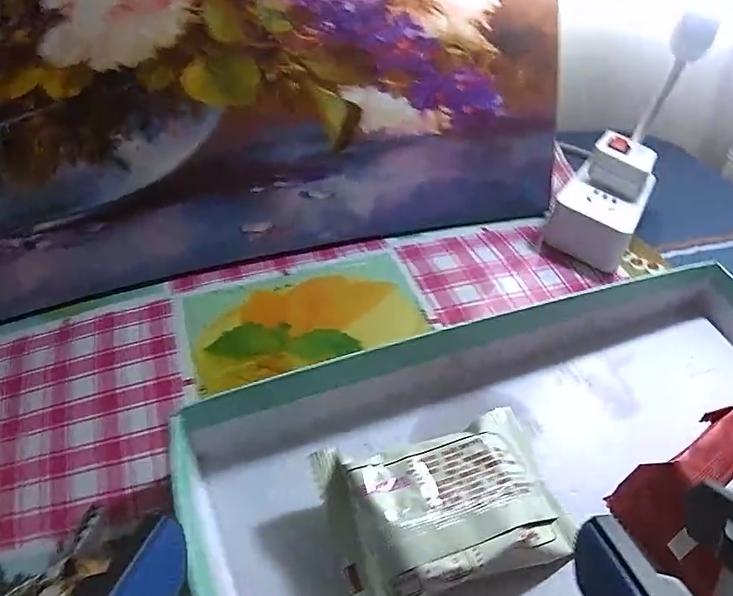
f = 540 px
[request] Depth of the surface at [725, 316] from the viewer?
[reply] 26.1 centimeters
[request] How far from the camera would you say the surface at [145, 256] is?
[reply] 27.1 centimeters
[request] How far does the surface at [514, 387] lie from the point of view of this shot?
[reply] 22.8 centimeters
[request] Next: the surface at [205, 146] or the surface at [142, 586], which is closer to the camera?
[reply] The surface at [142, 586]
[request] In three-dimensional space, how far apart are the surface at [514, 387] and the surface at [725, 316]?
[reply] 15.0 centimeters
